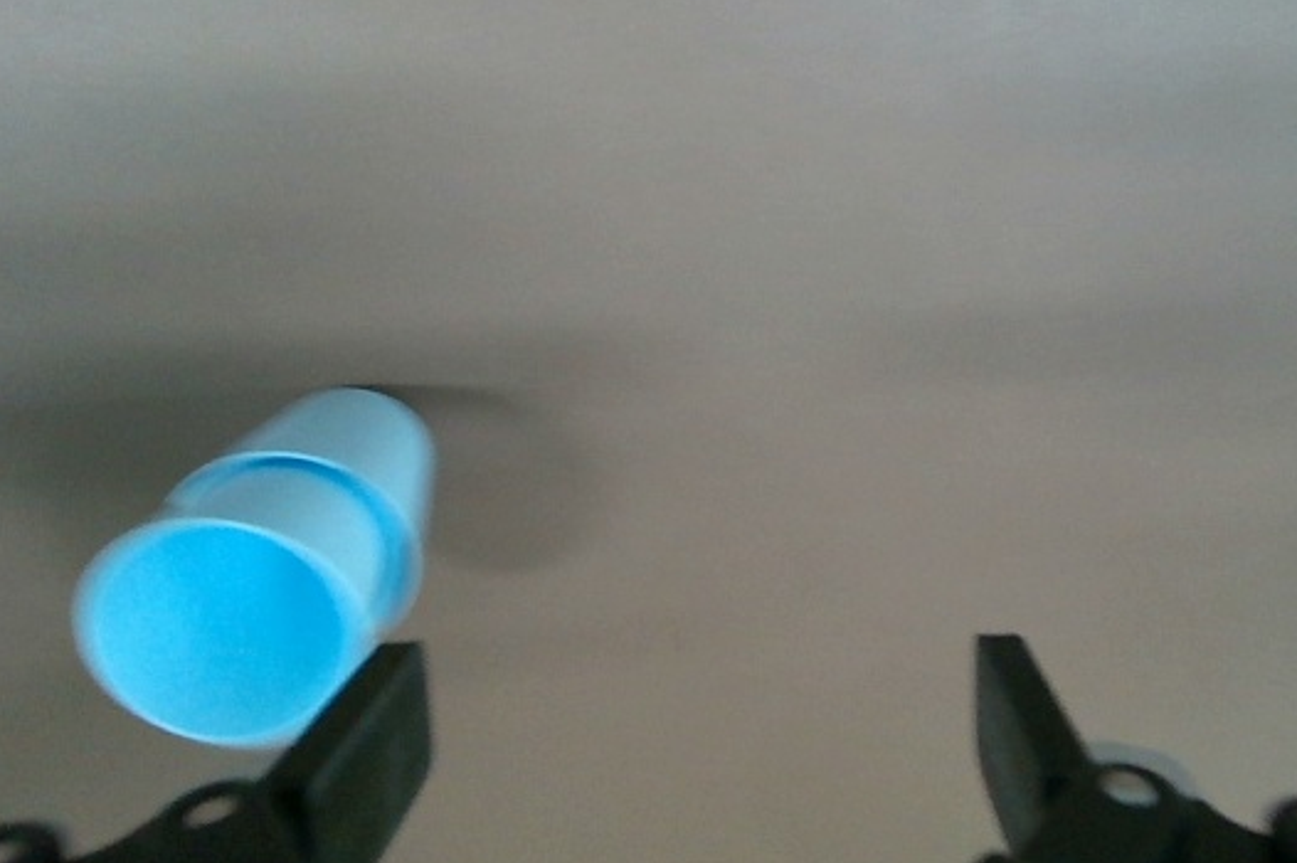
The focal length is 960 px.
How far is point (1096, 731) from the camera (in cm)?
46.2
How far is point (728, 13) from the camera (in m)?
0.348
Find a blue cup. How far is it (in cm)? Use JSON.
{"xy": [225, 620], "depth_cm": 27.6}
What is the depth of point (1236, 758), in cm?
48.0
